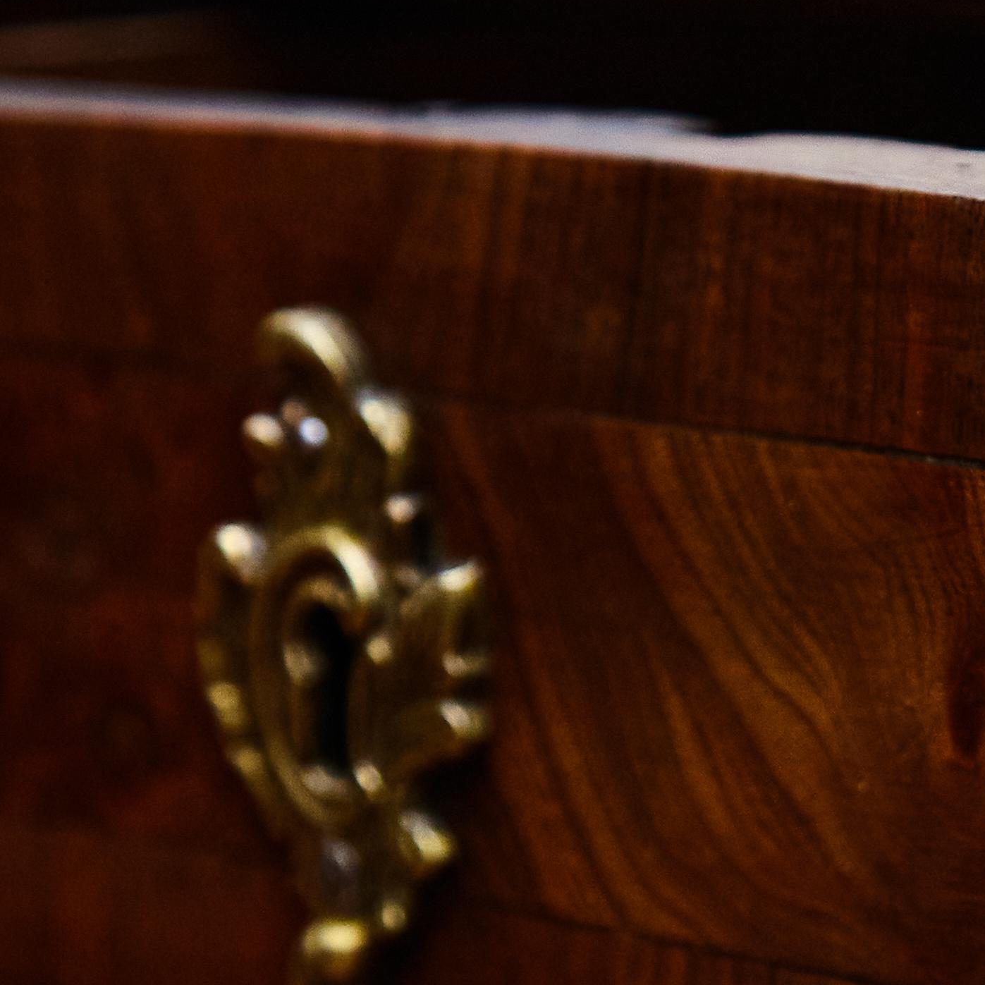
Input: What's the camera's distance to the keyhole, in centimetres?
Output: 50.7
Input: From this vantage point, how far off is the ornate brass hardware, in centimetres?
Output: 51.7
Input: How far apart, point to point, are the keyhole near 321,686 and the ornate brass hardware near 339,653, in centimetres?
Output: 1.0
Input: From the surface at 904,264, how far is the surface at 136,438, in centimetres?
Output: 10.3
